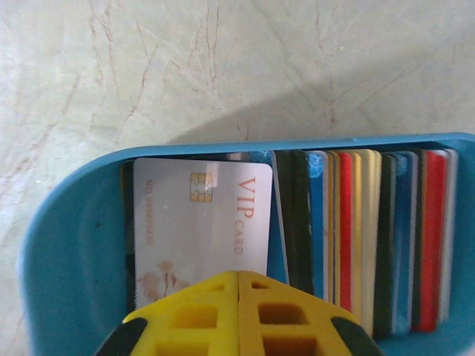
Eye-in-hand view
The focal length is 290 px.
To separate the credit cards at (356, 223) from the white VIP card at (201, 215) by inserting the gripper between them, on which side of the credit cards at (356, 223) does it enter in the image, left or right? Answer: left
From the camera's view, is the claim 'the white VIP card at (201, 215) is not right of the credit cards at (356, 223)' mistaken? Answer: no
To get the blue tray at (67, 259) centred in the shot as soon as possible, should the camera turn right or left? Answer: left
